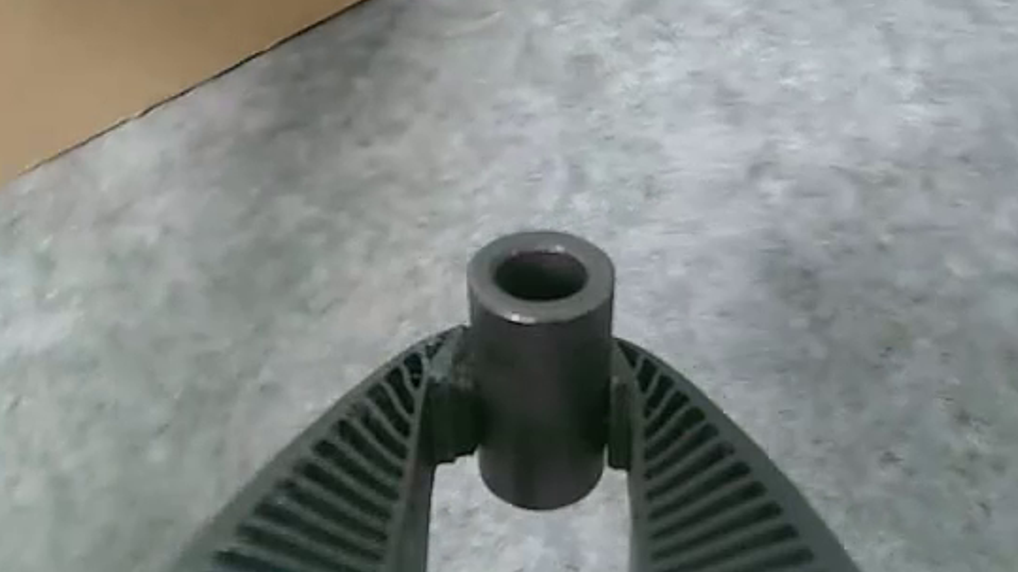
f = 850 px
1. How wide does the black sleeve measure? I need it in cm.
2.0
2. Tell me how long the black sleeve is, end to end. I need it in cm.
4.2
